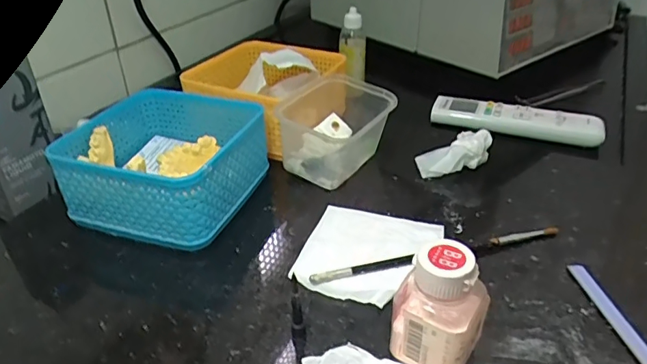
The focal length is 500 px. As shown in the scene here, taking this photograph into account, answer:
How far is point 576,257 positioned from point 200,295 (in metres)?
0.262

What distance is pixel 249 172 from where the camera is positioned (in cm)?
41.4

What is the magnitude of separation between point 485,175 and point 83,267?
0.336 m

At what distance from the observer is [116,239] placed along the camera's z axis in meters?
0.380

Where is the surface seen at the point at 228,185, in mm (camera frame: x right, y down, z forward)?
(-72, 2, 381)

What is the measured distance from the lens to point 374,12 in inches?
26.44

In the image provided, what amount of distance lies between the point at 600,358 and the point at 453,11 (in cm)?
32.6

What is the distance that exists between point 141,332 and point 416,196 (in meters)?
0.235

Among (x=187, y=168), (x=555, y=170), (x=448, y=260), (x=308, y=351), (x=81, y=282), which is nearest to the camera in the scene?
(x=448, y=260)

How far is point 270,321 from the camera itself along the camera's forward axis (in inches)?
12.26

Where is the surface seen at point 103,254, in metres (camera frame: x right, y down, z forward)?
(-0.161, 0.053, 0.367)

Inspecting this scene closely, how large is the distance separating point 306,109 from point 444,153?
0.454ft

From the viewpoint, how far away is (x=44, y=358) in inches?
11.49

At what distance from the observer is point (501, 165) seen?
46.6 centimetres

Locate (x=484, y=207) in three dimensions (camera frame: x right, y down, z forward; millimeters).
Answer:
(131, 21, 408)

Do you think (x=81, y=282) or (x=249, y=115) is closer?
(x=81, y=282)

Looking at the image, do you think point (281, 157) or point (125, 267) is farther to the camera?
point (281, 157)

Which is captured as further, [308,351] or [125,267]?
[125,267]

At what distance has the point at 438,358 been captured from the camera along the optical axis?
0.260 m

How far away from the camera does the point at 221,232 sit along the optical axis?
384mm

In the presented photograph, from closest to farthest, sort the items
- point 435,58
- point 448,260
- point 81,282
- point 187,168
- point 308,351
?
1. point 448,260
2. point 308,351
3. point 81,282
4. point 187,168
5. point 435,58

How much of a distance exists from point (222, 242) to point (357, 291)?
0.377ft

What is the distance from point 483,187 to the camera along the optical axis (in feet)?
1.434
